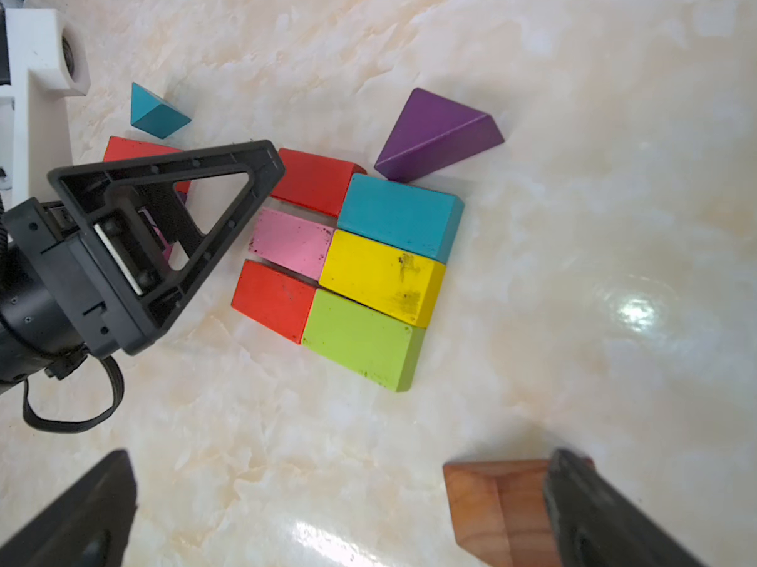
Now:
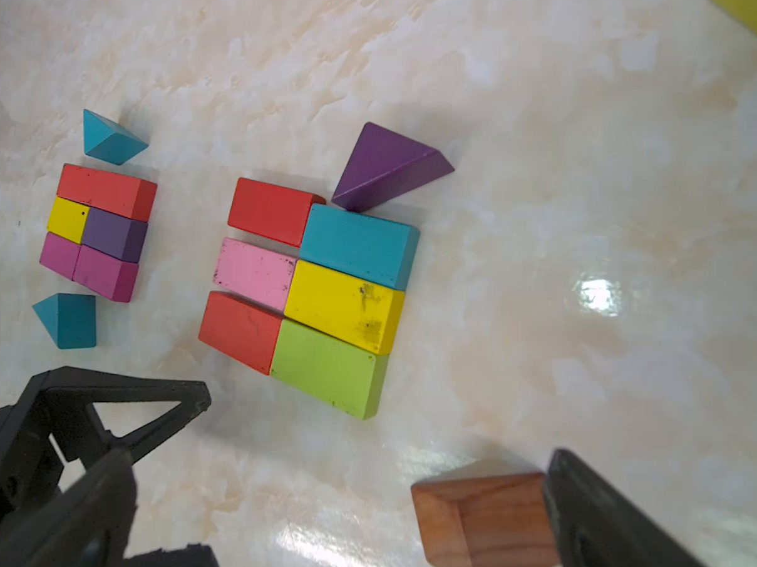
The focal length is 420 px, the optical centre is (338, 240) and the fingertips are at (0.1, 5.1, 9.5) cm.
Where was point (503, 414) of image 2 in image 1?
[546, 395]
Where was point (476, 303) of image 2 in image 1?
[522, 278]
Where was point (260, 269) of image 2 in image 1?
[296, 238]
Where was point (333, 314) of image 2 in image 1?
[369, 284]
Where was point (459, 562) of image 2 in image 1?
[495, 542]
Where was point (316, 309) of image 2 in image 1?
[352, 279]
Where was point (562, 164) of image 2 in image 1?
[623, 135]
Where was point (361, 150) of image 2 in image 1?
[407, 116]
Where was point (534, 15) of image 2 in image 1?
out of view
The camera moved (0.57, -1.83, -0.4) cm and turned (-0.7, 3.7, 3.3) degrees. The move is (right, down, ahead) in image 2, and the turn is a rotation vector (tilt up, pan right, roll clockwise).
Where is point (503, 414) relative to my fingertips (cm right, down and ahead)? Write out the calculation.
Match in image 1: (546, 395)
Lens distortion: small
With the camera's turn undone = (546, 395) rotated by (0.7, -3.7, -3.3) degrees = (520, 374)
Parallax in y = 374 − 414 = -40 px
Pixels from centre = 374 − 240 = 134 px
Depth = (focal length × move down − pixels from centre × move ahead) / parallax = (420 × (-1.83) − 134 × (-0.4)) / (-40) = (-768.6 − (-53.6)) / (-40) = -715 / (-40) = 17.9 cm
Right of the camera ≈ 7.0 cm
Down from the camera ≈ 6.9 cm
From the fingertips = (right, down, depth) − fingertips = (7.0, 6.9, 17.9) − (0.1, 5.1, 9.5) = (6.9, 1.8, 8.4) cm
Between the fingers? no
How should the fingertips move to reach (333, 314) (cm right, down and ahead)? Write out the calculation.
Match in image 1: (369, 284)
Lens distortion: small
With the camera's turn undone = (369, 284) rotated by (0.7, -3.7, -3.3) degrees = (344, 278)
Parallax in y = 278 − 314 = -36 px
Pixels from centre = 278 − 240 = 38 px
Depth = (focal length × move down − pixels from centre × move ahead) / parallax = (420 × (-1.83) − 38 × (-0.4)) / (-36) = (-768.6 − (-15.2)) / (-36) = -753.4 / (-36) = 20.9 cm
Right of the camera ≈ -0.2 cm
Down from the camera ≈ 3.4 cm
From the fingertips = (right, down, depth) − fingertips = (-0.2, 3.4, 20.9) − (0.1, 5.1, 9.5) = (-0.3, -1.7, 11.4) cm
Between the fingers? no
